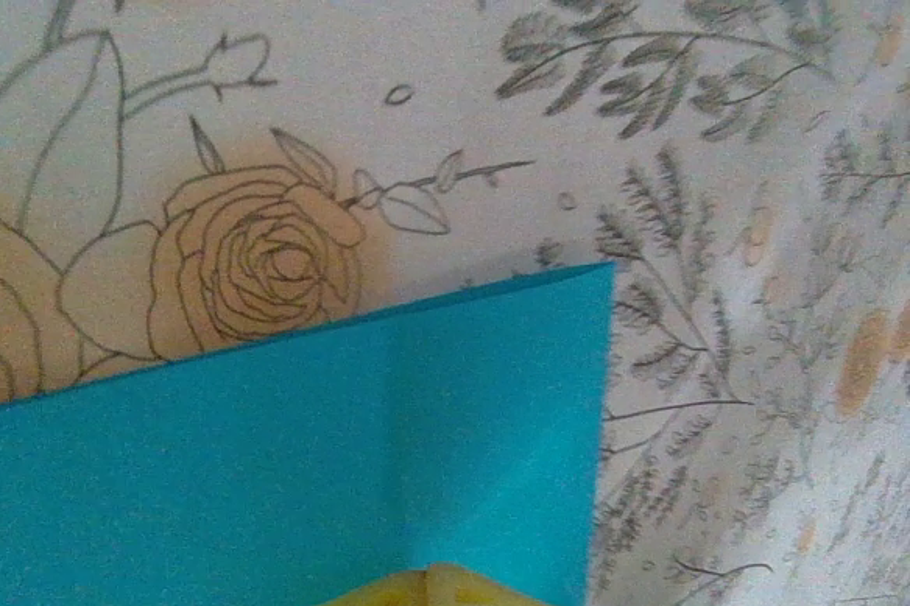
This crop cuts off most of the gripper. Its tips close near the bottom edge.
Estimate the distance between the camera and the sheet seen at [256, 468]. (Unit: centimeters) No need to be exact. 7
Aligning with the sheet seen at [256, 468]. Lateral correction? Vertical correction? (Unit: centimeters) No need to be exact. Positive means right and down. [-2, -3]
